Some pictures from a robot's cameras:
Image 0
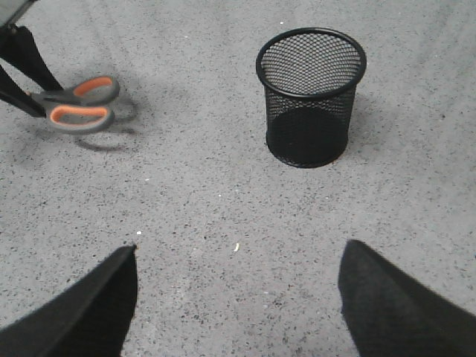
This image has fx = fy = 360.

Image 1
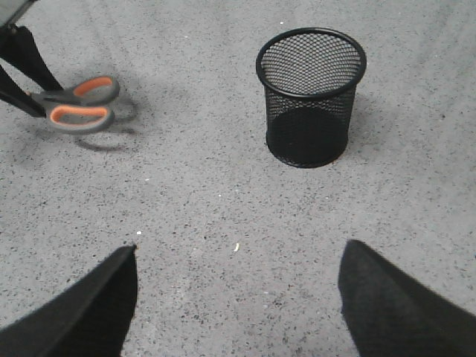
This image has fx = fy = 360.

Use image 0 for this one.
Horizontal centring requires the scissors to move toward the right.
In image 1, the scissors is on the left.
